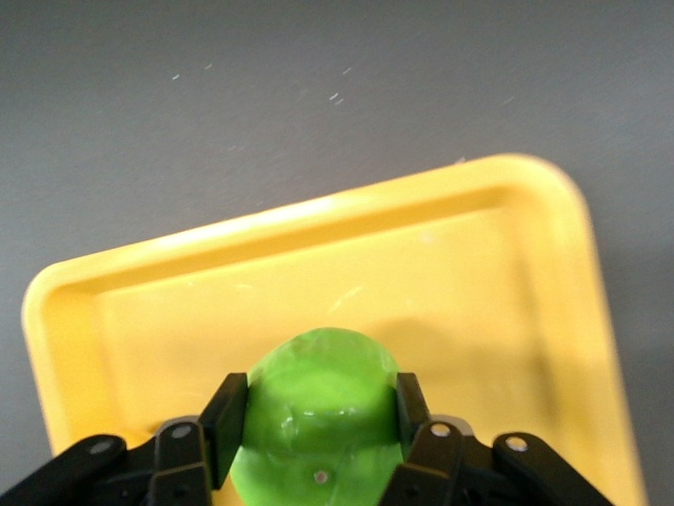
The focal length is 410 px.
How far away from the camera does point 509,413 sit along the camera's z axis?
225mm

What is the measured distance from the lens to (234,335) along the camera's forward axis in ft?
0.84

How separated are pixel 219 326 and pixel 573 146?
0.746ft

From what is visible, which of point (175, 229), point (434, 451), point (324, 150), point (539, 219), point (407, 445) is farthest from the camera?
point (175, 229)

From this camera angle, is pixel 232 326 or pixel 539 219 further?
pixel 232 326

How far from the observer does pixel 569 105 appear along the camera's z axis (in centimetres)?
20.9

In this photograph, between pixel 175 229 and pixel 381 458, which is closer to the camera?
pixel 381 458

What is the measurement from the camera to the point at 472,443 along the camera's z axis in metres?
0.12

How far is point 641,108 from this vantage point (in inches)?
7.95

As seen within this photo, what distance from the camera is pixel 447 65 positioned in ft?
0.72

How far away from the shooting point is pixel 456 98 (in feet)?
0.73

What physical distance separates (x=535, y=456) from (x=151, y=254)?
0.21m

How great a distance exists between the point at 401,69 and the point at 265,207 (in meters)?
0.11

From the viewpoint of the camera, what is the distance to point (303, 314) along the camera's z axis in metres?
0.25

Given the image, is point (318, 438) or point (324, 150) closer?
point (318, 438)

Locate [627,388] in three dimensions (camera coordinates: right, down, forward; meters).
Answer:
(0.151, 0.070, 0.213)

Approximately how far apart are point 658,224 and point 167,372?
29.7 cm

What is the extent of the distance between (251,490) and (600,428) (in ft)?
0.54

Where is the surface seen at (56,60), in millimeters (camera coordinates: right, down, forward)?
(-192, -131, 274)

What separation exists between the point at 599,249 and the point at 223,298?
0.709 ft

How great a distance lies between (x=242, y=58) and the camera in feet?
0.80

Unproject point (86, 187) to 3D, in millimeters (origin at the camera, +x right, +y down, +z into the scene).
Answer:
(-172, -46, 274)

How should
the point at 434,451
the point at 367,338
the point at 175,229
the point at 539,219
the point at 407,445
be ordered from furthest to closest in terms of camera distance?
the point at 175,229
the point at 539,219
the point at 367,338
the point at 407,445
the point at 434,451
